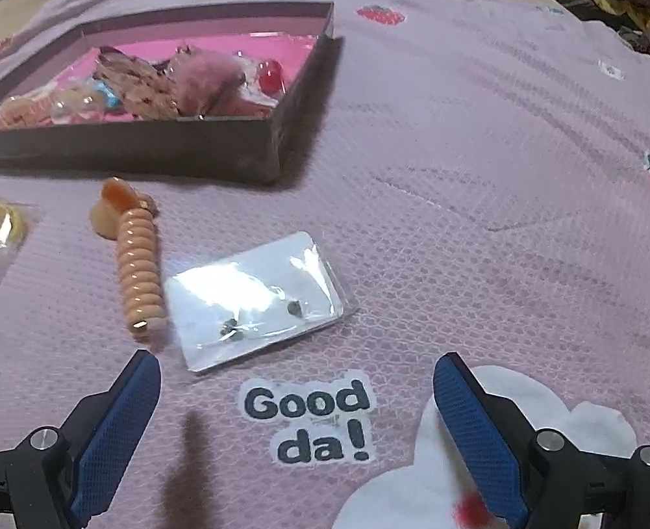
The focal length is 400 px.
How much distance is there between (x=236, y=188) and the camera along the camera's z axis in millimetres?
204

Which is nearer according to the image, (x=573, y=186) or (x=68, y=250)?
(x=68, y=250)

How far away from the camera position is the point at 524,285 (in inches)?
6.47

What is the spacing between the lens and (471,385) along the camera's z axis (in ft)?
0.319

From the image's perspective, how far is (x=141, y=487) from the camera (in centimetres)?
11.5

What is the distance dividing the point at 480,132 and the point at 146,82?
0.211 m

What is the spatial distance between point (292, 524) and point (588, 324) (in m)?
0.148

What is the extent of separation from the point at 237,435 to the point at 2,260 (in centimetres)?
16.9

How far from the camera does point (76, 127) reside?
0.622 feet

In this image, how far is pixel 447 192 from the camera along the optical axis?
7.91 inches

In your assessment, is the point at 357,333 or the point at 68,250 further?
the point at 68,250

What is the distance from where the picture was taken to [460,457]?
0.123 meters

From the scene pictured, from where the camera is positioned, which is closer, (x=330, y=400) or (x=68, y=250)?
(x=330, y=400)

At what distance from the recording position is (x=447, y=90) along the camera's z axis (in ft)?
0.883

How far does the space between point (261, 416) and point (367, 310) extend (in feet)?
0.192

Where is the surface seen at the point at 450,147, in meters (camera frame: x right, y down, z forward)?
(0.076, -0.069, 0.225)

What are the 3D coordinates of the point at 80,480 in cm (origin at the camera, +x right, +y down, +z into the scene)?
(-4.8, 4.4, 6.0)
